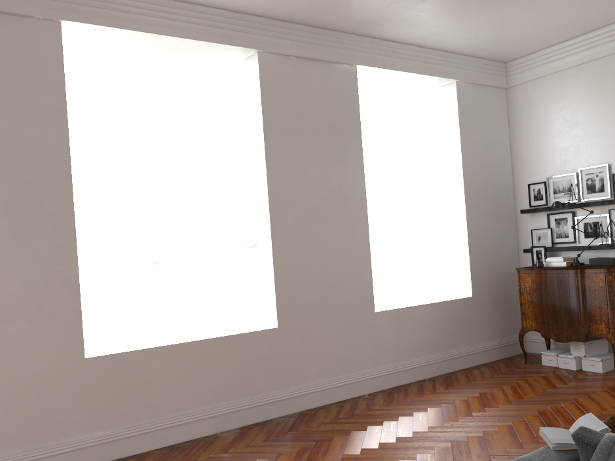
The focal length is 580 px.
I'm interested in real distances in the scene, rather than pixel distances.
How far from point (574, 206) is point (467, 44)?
7.80 feet

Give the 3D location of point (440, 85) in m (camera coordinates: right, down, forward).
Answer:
(1.74, -1.90, 7.66)

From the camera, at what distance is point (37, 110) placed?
4.69 meters

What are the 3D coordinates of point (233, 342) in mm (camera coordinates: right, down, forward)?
(-703, 1069, 5498)

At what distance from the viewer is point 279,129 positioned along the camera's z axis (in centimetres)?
596

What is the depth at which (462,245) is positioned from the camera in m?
7.51

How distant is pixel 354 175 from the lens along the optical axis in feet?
21.2

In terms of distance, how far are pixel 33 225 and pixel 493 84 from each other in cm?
602

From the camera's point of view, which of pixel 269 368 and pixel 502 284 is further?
pixel 502 284

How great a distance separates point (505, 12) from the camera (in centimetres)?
624

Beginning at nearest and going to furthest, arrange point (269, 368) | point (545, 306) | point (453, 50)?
point (269, 368), point (545, 306), point (453, 50)

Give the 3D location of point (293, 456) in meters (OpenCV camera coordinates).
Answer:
(-0.11, 1.80, 4.58)

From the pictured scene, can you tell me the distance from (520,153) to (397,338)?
3.22 meters

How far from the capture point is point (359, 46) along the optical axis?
21.6 ft

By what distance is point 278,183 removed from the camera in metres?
5.90

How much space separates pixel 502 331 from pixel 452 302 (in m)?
1.04

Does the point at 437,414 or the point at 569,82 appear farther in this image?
the point at 569,82

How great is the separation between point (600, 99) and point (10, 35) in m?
6.30

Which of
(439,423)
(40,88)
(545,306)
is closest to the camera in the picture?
(40,88)

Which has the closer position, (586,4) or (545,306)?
(586,4)

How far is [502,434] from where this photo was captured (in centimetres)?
472

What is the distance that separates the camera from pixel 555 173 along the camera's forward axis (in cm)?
749

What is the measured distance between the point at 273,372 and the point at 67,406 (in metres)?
1.92
